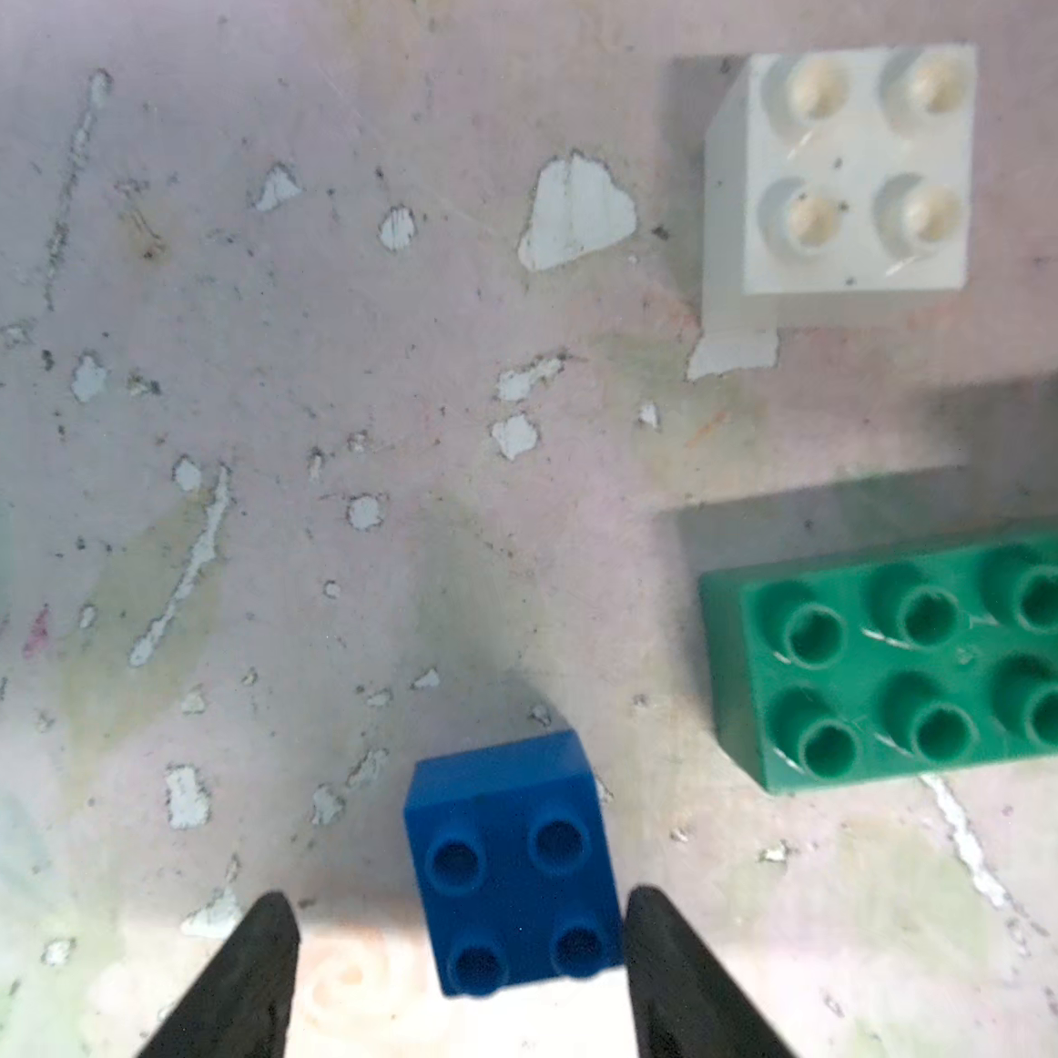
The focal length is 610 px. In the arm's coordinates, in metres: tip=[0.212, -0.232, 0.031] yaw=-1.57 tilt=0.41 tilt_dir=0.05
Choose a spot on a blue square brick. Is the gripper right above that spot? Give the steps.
Blue square brick: at (508, 865)
Spot straight below the gripper: (460, 899)
Gap right in the picture ≈ 0.007 m
Gap up in the picture ≈ 0.006 m
Picture right, in the arm's axes = (cos(yaw), sin(yaw)) = (cos(-1.57), sin(-1.57)) = (0.001, -1.000)
Picture up, in the arm's axes = (-sin(yaw), cos(yaw)) = (1.000, 0.001)
Move = gap right · picture right + gap up · picture up = 0.007 · (0.001, -1.000) + 0.006 · (1.000, 0.001) = (0.006, -0.007) m
Goal = tip + move = (0.212, -0.232) + (0.006, -0.007) = (0.218, -0.239) m
Distance to move = √(0.006² + (-0.007)²) = 0.009 m
Lined up (within 0.02 m)? 0.009 < 0.02, so yes
